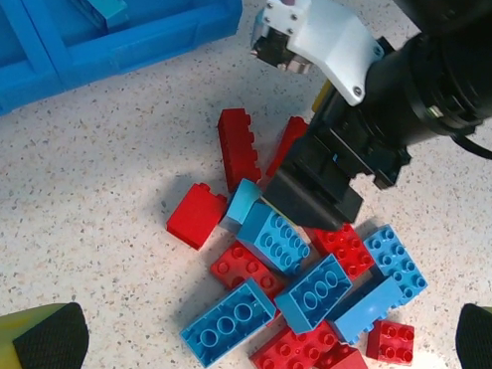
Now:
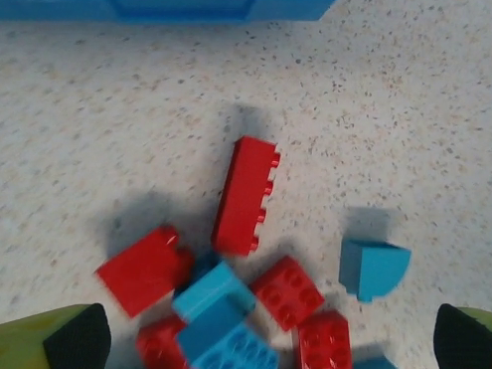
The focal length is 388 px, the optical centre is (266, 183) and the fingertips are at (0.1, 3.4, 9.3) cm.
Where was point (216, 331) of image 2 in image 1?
[260, 218]
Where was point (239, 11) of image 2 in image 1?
[187, 42]
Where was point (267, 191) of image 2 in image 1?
[252, 139]
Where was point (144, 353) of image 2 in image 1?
[219, 270]
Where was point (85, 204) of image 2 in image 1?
[138, 199]
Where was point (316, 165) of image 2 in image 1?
[274, 121]
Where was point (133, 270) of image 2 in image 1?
[189, 215]
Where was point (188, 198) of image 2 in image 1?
[202, 171]
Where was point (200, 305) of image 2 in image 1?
[244, 210]
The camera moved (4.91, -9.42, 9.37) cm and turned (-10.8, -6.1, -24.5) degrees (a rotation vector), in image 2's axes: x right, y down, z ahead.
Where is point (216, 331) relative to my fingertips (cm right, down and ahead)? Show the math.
In image 1: (260, 218)
Lens distortion: small
Without the rotation = (260, 218) rotated by (10.8, 6.1, 24.5) degrees = (302, 150)
Shift in y = 150 - 331 = -181 px
Pixels from centre = 150 - 183 = -33 px
Depth = (focal length * move down - pixels from centre * move ahead) / shift = (388 * (-9.42) - (-33) * 9.37) / (-181) = (-3654.96 - (-309.21)) / (-181) = -3345.75 / (-181) = 18.5 cm
Right of the camera = (x - centre x) * depth / focal length = (216 - 266) * 18.5 / 388 = -2.4 cm
Down from the camera = (y - centre y) * depth / focal length = (331 - 183) * 18.5 / 388 = 7.1 cm
Offset = (right, down, depth) - fingertips = (-2.4, 7.1, 18.5) - (0.1, 3.4, 9.3) = (-2.5, 3.7, 9.2) cm
Would the fingertips close on that exact spot? no
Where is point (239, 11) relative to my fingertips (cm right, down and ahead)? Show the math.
In image 1: (187, 42)
Lens distortion: small
Without the rotation = (187, 42) rotated by (10.8, 6.1, 24.5) degrees = (310, -58)
Shift in x = 310 - 239 = 71 px
Pixels from centre = 310 - 266 = 44 px
Depth = (focal length * move right - pixels from centre * move ahead) / shift = (388 * 4.91 - 44 * 9.37) / 71 = (1905.08 - 412.28) / 71 = 1492.8 / 71 = 21.0 cm
Right of the camera = (x - centre x) * depth / focal length = (239 - 266) * 21.0 / 388 = -1.5 cm
Down from the camera = (y - centre y) * depth / focal length = (11 - 183) * 21.0 / 388 = -9.3 cm
Offset = (right, down, depth) - fingertips = (-1.5, -9.3, 21.0) - (0.1, 3.4, 9.3) = (-1.6, -12.7, 11.7) cm
Would the fingertips close on that exact spot? no
